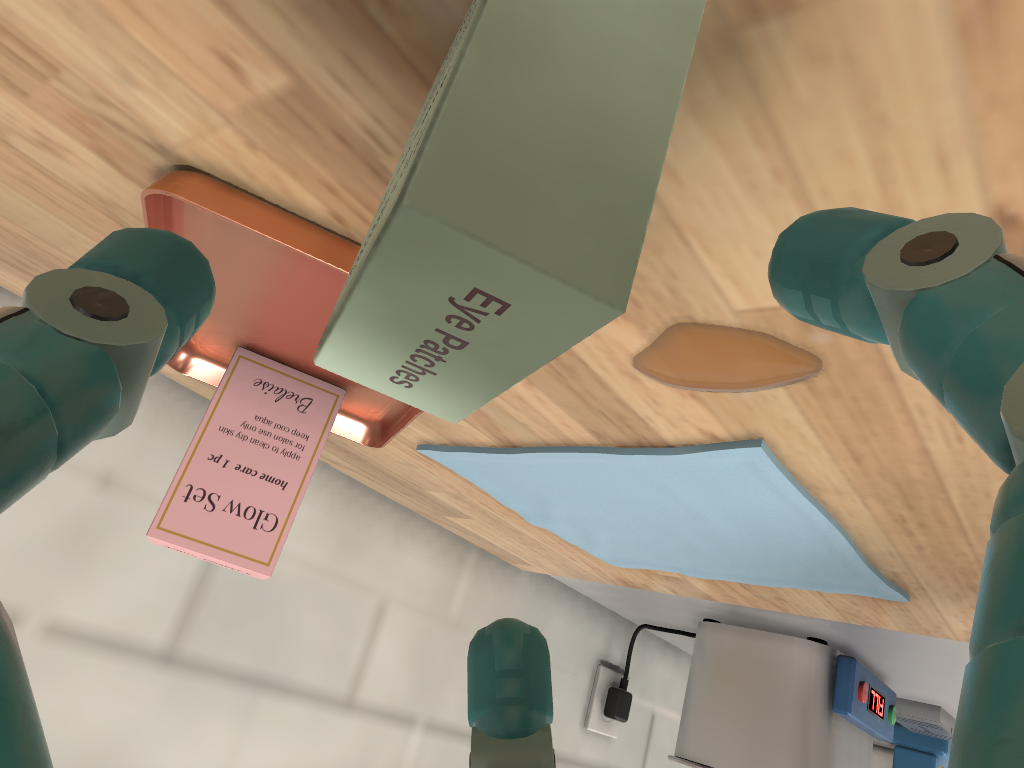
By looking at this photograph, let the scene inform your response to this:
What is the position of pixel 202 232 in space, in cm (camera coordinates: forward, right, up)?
(33.5, -13.8, 6.8)

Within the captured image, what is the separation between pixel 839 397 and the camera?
0.310m

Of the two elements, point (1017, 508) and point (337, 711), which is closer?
point (1017, 508)

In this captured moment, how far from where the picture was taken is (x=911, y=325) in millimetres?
91

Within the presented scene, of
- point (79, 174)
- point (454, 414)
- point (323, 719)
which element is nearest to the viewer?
point (454, 414)

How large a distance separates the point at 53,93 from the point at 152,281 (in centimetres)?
22.7

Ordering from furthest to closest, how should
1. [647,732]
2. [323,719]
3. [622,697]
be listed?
[647,732]
[622,697]
[323,719]

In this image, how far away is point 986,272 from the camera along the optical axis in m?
0.086

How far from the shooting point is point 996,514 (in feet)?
0.223

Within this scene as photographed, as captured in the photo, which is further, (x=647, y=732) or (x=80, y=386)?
(x=647, y=732)

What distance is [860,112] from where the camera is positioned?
182mm

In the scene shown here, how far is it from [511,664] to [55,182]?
1.019ft

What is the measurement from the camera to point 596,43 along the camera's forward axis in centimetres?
13.4

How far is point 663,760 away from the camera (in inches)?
45.82

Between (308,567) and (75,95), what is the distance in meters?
0.483

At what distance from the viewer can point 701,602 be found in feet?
2.699

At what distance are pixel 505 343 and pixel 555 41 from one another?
2.13 inches

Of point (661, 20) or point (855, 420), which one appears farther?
point (855, 420)

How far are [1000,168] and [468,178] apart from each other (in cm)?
14.7

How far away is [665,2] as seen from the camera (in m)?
0.144

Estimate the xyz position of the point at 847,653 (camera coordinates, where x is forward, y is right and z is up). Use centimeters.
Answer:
(84.8, 38.0, -30.5)

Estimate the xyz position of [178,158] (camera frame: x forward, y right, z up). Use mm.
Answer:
(289, -128, 87)

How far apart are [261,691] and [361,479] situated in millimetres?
197
